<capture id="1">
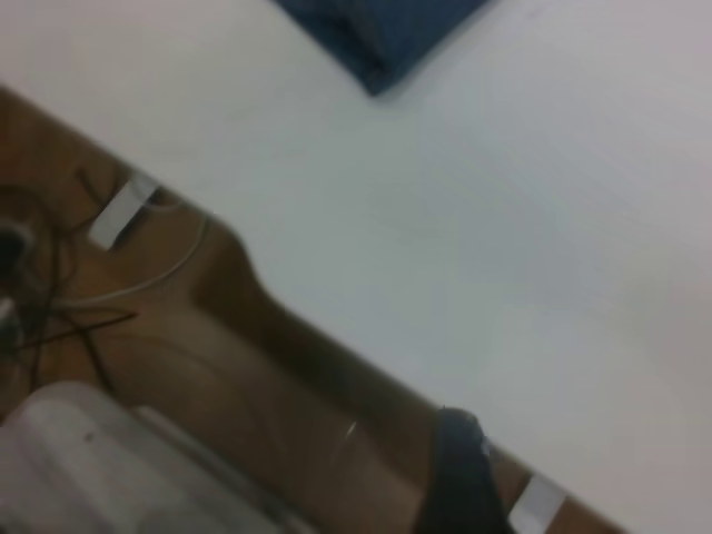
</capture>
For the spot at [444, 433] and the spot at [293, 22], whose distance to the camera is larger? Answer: My answer is the spot at [293, 22].
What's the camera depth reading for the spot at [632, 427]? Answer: 37.4 cm, roughly.
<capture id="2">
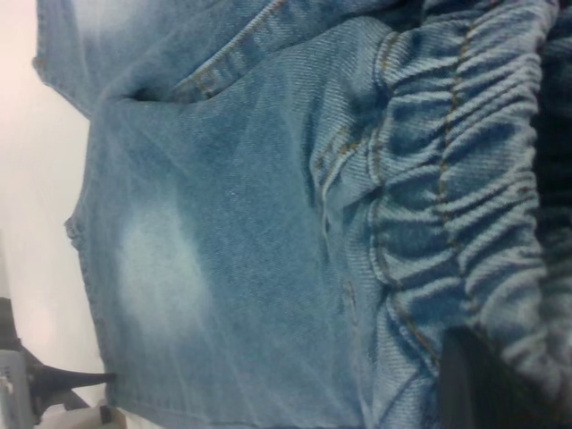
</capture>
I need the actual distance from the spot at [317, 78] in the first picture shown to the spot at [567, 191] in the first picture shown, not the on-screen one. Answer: About 18.0 cm, straight-line.
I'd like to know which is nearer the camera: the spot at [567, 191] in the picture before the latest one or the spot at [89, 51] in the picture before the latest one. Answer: Should be the spot at [567, 191] in the picture before the latest one.
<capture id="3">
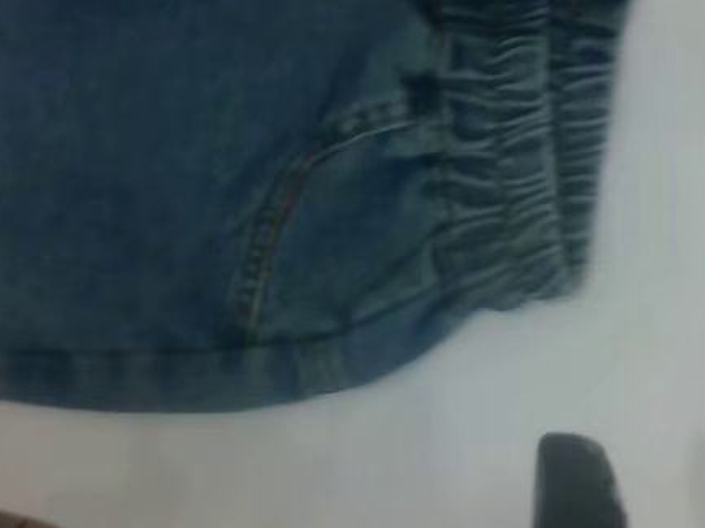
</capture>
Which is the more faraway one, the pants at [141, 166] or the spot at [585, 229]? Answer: Probably the pants at [141, 166].
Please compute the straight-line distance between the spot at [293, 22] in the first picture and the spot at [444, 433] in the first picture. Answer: About 41.3 cm apart.
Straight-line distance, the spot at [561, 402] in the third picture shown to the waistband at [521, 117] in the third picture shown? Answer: They're about 10.0 cm apart.
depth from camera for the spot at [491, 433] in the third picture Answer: Roughly 34.4 cm.
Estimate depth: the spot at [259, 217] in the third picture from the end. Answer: Estimated at 43.3 cm.
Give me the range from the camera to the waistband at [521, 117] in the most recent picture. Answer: Depth: 34.1 cm.
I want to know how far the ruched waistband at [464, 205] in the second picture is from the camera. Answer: Somewhere near 11.2 cm.
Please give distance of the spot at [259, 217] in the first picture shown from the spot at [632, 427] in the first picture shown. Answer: About 25.1 cm.
